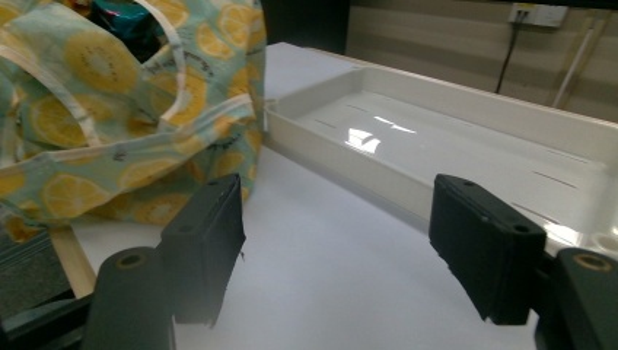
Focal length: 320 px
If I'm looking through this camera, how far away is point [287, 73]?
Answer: 553 millimetres
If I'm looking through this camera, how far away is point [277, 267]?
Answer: 229 millimetres
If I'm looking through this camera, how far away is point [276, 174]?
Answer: 317 millimetres
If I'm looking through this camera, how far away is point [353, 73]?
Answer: 454 millimetres
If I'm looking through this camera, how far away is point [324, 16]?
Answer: 1420 millimetres
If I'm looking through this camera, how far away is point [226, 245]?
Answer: 84 millimetres
